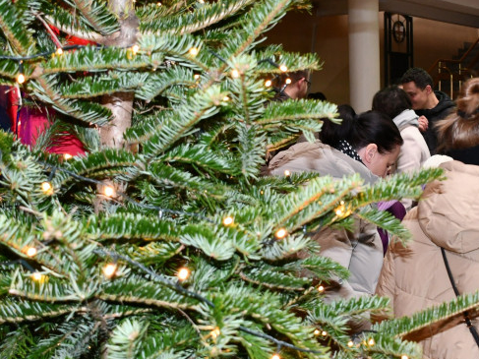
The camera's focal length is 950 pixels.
Along the viewing direction, how far away is the woman with dark hair seen at (340, 160)? 9.8 feet
distance from point (84, 278) to the woman with dark hair seen at (340, 160)? 4.9 feet
How far away does point (94, 287) sit from the point where this was shot? 5.1 feet
the depth at point (30, 62)? 5.5 feet
please estimate depth for point (153, 156) 5.6 feet
Say the depth of point (84, 278). 5.1 feet
From point (30, 62), how far is point (153, 156)? 0.9 feet
